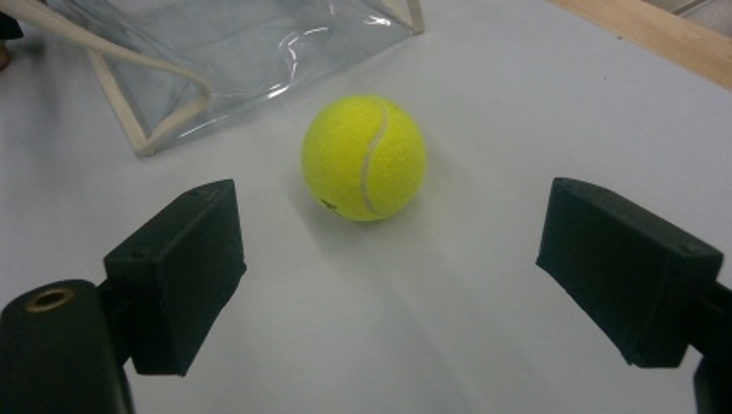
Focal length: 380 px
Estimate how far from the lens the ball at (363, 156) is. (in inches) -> 7.0in
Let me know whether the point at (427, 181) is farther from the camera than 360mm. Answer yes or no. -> No
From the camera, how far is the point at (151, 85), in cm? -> 30.9cm
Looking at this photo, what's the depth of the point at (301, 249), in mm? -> 211mm
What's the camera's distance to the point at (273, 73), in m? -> 0.303m
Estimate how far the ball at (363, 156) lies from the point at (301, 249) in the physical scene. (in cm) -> 6.9cm
